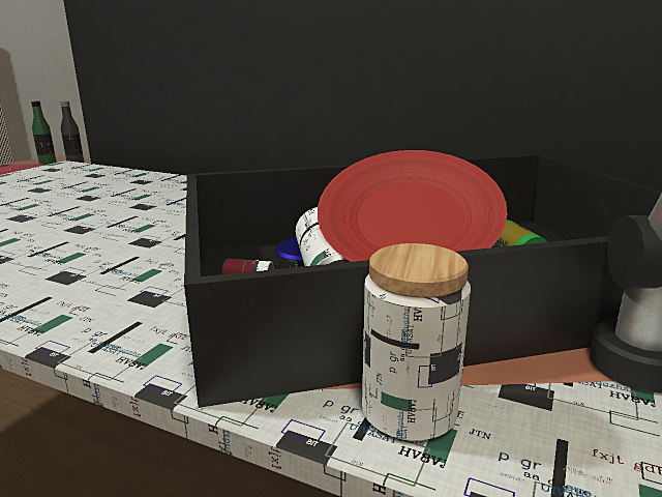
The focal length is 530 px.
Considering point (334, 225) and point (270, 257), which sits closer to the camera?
point (334, 225)

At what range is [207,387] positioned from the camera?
1.511ft

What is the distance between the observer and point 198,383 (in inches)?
17.99

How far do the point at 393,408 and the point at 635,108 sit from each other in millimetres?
792

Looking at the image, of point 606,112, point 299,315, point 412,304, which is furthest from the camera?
point 606,112

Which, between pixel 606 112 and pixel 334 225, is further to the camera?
pixel 606 112

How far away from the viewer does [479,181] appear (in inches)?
24.97

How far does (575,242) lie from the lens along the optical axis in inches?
20.04

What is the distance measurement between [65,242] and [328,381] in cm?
57.9

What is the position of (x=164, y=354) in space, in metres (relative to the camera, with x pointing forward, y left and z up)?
(0.546, 0.172, -0.110)

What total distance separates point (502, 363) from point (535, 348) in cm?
4.1

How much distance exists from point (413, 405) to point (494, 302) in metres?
0.15

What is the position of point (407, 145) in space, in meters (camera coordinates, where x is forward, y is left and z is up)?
(1.119, -0.162, 0.219)

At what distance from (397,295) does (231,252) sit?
470mm

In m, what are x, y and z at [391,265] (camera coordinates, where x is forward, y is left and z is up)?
(0.396, -0.046, -0.013)

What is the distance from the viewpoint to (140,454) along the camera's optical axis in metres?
1.25

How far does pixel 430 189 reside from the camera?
25.70 inches

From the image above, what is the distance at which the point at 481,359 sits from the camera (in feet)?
1.73

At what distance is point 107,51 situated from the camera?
1387 millimetres

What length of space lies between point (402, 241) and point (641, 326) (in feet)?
0.81

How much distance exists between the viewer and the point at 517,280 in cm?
50.2

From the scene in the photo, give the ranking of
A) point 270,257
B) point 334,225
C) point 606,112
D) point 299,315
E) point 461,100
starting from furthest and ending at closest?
point 461,100 → point 606,112 → point 270,257 → point 334,225 → point 299,315
